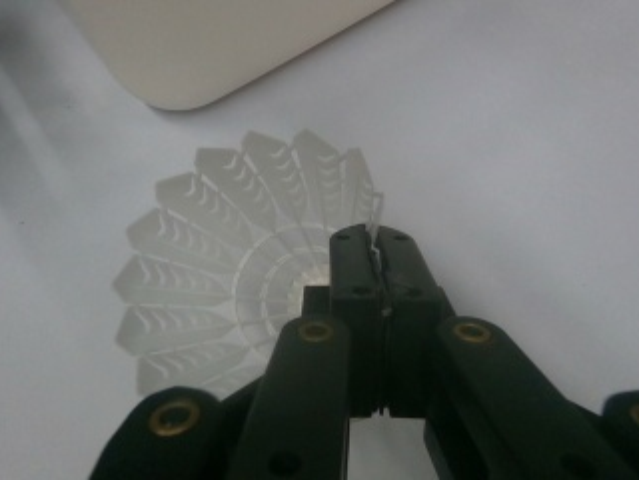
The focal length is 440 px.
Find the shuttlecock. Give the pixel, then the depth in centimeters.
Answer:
(232, 271), 16.4 centimeters

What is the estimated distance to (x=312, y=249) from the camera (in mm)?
168

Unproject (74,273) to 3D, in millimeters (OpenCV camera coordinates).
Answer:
(-103, 14, 182)

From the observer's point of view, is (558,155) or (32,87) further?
(32,87)

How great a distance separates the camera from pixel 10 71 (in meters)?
0.231

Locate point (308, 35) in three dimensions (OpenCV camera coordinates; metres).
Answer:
(-0.005, -0.098, 0.207)

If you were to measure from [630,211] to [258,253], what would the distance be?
16.0 cm

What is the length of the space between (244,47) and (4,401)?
17.0 cm

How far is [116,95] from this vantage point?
0.726 feet

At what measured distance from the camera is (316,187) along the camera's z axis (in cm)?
16.8

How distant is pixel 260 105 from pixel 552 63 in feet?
0.495

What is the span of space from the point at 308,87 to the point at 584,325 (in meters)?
0.163

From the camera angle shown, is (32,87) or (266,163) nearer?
(266,163)

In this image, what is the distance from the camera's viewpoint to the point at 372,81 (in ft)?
0.719

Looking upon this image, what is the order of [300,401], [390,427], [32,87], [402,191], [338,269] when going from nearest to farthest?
[300,401] → [338,269] → [390,427] → [402,191] → [32,87]

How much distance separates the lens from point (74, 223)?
0.192 metres

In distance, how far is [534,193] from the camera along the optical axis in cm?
19.0

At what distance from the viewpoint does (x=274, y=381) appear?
0.211 feet
